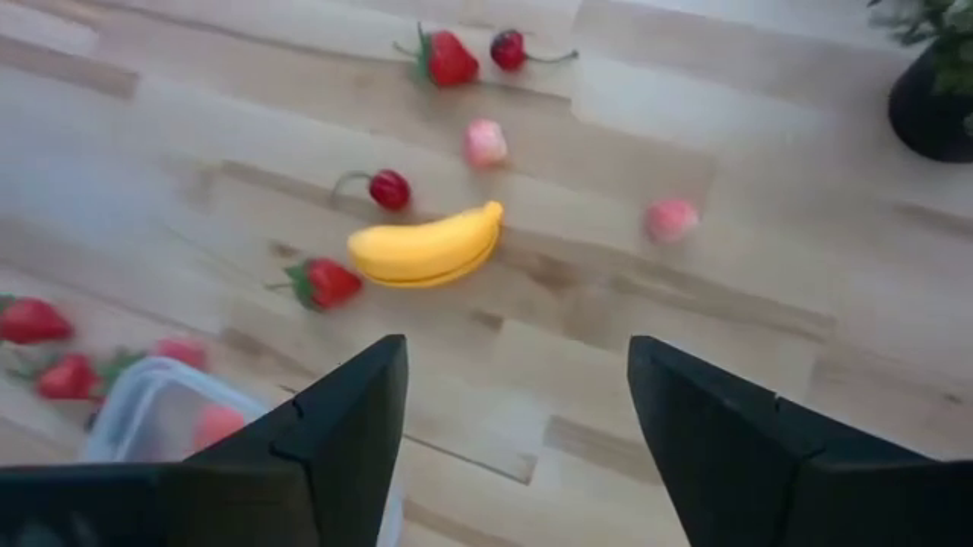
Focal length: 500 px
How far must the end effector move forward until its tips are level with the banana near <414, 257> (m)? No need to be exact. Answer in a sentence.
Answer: In the gripper's forward direction, the gap from the tips to the banana near <414, 257> measures 0.17 metres.
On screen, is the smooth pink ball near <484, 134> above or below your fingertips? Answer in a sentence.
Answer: The smooth pink ball near <484, 134> appears above the fingertips in the picture.
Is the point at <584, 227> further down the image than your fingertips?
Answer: No.
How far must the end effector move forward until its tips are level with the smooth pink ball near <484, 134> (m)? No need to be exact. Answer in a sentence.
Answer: In the gripper's forward direction, the gap from the tips to the smooth pink ball near <484, 134> measures 0.21 metres.
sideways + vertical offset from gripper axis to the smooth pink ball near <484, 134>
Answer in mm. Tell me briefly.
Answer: Shift 11 millimetres left and 29 millimetres up.
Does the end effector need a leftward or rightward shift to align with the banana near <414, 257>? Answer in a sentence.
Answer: To reach the banana near <414, 257>, the hand has to go left.
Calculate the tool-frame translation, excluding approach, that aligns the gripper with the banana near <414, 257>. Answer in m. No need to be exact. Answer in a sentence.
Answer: It's 0.05 metres left and 0.04 metres down in the gripper's frame.
